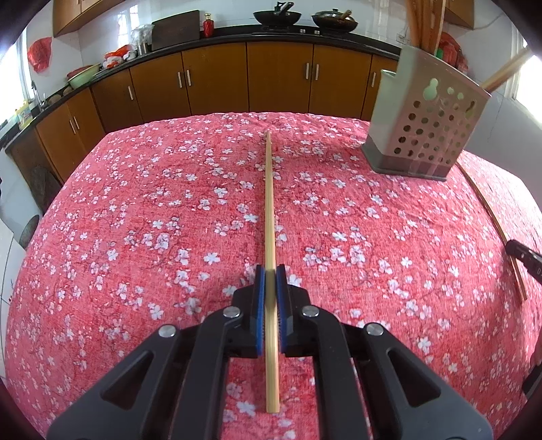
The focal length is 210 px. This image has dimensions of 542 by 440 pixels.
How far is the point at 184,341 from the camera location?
6.5 cm

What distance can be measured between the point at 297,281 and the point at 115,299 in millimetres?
133

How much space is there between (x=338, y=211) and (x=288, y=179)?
0.056 m

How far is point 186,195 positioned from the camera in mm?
179

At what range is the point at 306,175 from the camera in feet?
0.647

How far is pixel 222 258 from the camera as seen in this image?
140mm

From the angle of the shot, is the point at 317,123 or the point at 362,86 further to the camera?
the point at 362,86

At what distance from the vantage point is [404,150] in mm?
181

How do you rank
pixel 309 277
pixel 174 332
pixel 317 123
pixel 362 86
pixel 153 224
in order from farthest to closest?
pixel 362 86 > pixel 317 123 > pixel 153 224 > pixel 309 277 > pixel 174 332

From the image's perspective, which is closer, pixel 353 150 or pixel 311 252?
pixel 311 252

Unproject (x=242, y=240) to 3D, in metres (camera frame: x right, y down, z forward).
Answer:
(-0.020, 0.014, 0.150)

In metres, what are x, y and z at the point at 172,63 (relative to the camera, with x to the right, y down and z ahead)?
(-0.582, -0.940, 0.871)

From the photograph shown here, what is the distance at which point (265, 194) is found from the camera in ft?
0.568

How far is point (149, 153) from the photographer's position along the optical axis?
22.6 cm

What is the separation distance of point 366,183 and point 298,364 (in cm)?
17.3

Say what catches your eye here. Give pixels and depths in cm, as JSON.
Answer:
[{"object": "red flowered tablecloth", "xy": [136, 220], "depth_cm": 15.9}, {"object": "grey perforated utensil holder", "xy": [423, 132], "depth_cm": 15.9}, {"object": "bamboo chopstick", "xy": [269, 210], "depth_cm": 16.0}]

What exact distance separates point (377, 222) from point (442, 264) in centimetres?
7.4

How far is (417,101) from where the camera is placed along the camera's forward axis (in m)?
0.133
